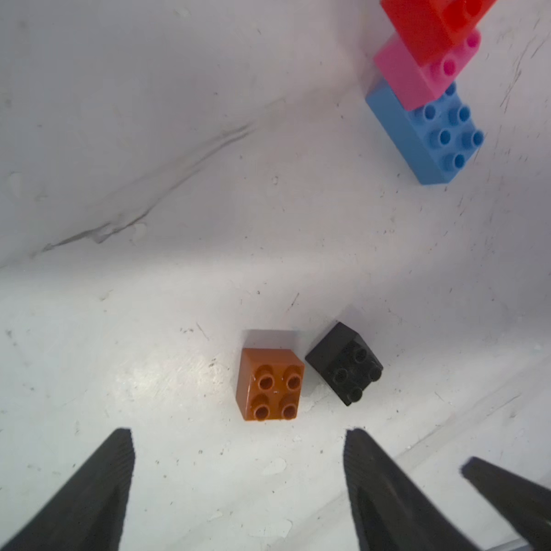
<question>how far to the pink brick seen at (x=415, y=71) from the fingertips
A) 0.28 metres
B) 0.16 metres</question>
<answer>B) 0.16 metres</answer>
<question>Where's the orange brick seen at (x=269, y=383) relative to the claw, left or right?
A) left
B) right</question>
<answer>B) right</answer>
<question>In the picture from the camera on the wrist, what's the up/down difference between the red brick seen at (x=430, y=23) and the gripper's direction line?
A) down: 0.11 metres
B) up: 0.11 metres</question>
<answer>B) up: 0.11 metres</answer>
<question>How far should the end effector advance along its axis to be level with the long blue brick seen at (x=439, y=139)?
A) 0.11 metres
B) 0.24 metres</question>
<answer>A) 0.11 metres</answer>
<question>Alignment to the long blue brick seen at (x=439, y=139), two components please: lateral and vertical.
A) left: 0.10 metres, then down: 0.07 metres
B) left: 0.10 metres, then up: 0.07 metres
C) right: 0.10 metres, then down: 0.07 metres
D) right: 0.10 metres, then up: 0.07 metres</question>
<answer>D) right: 0.10 metres, then up: 0.07 metres</answer>
<question>What is the remaining forward travel for the fingers to reach the black brick seen at (x=345, y=365)?
A) 0.07 metres
B) 0.05 metres
C) 0.12 metres</question>
<answer>A) 0.07 metres</answer>
<question>Sideways move to line up with the black brick seen at (x=345, y=365), please.
A) right: 0.06 metres
B) left: 0.06 metres</question>
<answer>A) right: 0.06 metres</answer>
